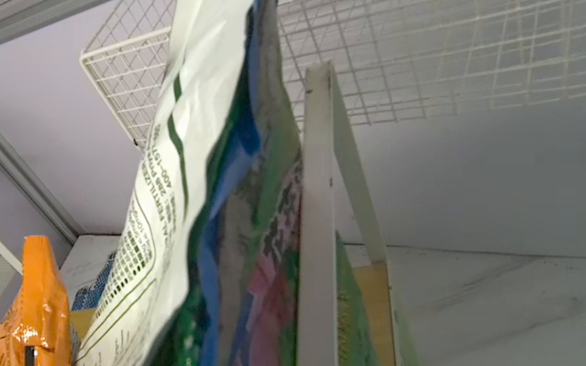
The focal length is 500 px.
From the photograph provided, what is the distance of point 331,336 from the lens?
0.145m

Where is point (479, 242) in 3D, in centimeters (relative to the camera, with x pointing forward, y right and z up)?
(58.2, 17.8, -6.1)

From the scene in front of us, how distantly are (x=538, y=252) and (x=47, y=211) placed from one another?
709 millimetres

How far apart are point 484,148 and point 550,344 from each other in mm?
172

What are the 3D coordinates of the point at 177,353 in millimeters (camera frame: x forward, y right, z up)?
(80, -19, -26)

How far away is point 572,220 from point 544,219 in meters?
0.020

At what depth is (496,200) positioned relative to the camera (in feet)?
1.753

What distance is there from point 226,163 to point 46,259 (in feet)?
0.589

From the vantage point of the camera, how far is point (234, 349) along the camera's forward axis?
0.109m

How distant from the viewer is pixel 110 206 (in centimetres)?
76.8

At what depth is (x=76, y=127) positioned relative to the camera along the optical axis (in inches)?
25.51

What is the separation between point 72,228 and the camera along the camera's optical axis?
860 millimetres

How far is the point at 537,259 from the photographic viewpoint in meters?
0.569

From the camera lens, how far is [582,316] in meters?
0.518

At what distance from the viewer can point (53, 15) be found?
0.505 m

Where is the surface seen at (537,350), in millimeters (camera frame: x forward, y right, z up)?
(507, 205, -142)
